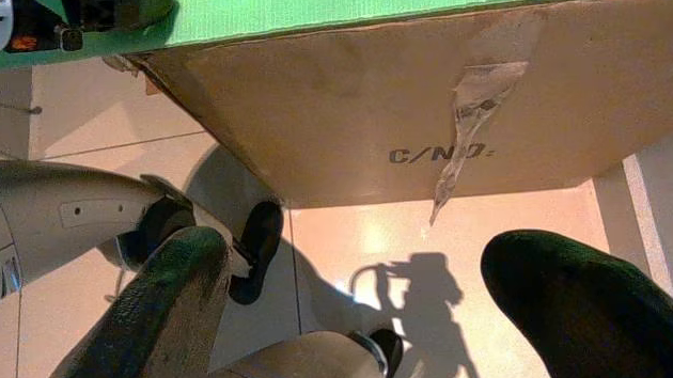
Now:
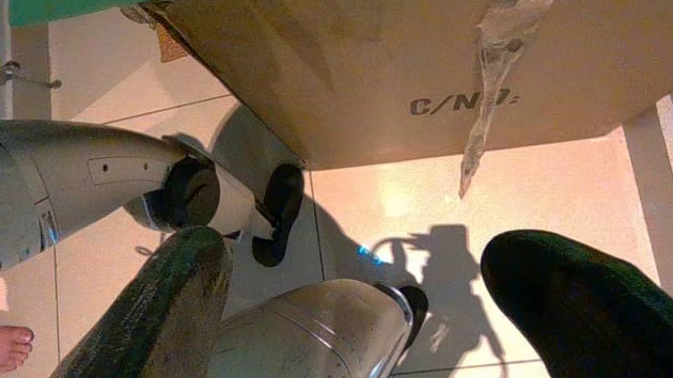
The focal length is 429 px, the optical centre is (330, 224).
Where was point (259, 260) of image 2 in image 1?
[235, 298]
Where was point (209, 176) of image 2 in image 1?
[186, 217]
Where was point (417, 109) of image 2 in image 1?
[396, 158]
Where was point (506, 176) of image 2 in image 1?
[482, 222]
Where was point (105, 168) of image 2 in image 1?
[77, 211]
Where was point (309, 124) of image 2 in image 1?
[289, 167]
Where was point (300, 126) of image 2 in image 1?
[280, 169]
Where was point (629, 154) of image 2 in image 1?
[598, 204]
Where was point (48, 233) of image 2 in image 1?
[11, 280]
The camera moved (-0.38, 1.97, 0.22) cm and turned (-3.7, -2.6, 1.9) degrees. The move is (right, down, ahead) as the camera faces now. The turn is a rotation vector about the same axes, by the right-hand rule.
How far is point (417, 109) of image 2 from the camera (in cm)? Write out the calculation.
Match in image 1: (396, 158)
Lens distortion: small
Corrected for the turn = (396, 158) rotated by (3.7, 2.6, -1.9) degrees = (414, 126)
Disparity in y = 126 - 109 = 17 px
Pixels from centre = 126 - 224 = -98 px
Depth = (focal length * move down - pixels from centre * move ahead) / disparity = (429 * 1.97 - (-98) * 0.22) / 17 = (845.13 - (-21.56)) / 17 = 866.69 / 17 = 51.0 cm
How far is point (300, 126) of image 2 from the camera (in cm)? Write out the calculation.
Match in image 1: (280, 169)
Lens distortion: small
Corrected for the turn = (280, 169) rotated by (3.7, 2.6, -1.9) degrees = (297, 142)
Disparity in y = 142 - 126 = 16 px
Pixels from centre = 142 - 224 = -82 px
Depth = (focal length * move down - pixels from centre * move ahead) / disparity = (429 * 1.97 - (-82) * 0.22) / 16 = (845.13 - (-18.04)) / 16 = 863.17 / 16 = 53.9 cm
